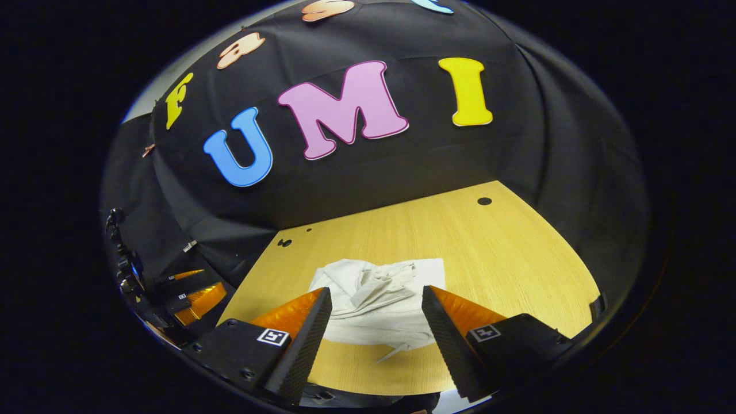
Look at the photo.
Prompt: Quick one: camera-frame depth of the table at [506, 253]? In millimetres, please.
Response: The table at [506, 253] sits about 376 millimetres away.

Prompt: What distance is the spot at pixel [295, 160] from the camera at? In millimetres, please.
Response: 623 millimetres from the camera.

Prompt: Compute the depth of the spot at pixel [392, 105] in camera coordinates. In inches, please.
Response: It's 19.9 inches away.

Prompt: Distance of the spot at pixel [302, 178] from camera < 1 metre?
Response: yes

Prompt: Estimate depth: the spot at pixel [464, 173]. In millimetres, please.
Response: 674 millimetres or so.

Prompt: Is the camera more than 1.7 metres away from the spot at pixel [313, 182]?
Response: no

